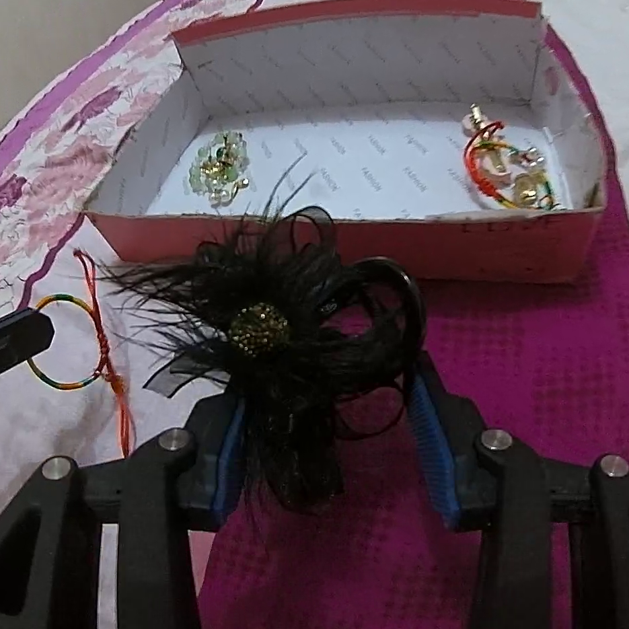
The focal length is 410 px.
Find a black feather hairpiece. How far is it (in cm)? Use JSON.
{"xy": [306, 332], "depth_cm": 9.3}
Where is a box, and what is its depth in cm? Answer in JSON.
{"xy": [348, 99], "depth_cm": 30.3}
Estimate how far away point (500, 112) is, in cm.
26.5
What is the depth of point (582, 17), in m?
0.349
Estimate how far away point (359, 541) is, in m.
0.127
